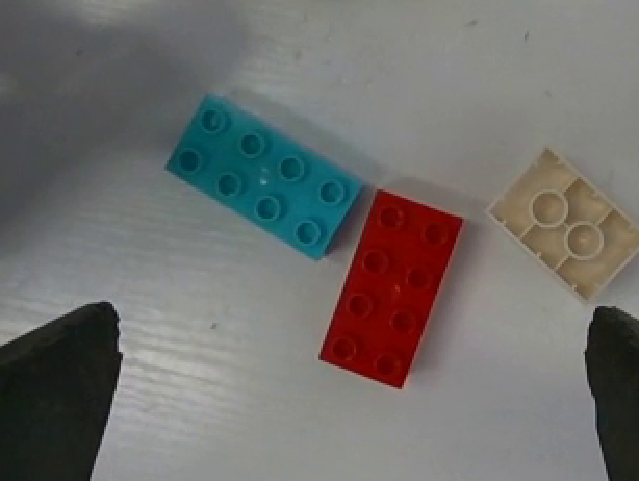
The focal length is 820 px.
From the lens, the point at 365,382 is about 12.0in away.
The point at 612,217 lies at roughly 10.6in from the camera.
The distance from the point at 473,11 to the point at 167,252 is 5.6in.
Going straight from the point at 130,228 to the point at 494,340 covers 5.6in.
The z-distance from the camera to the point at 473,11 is 11.4in.
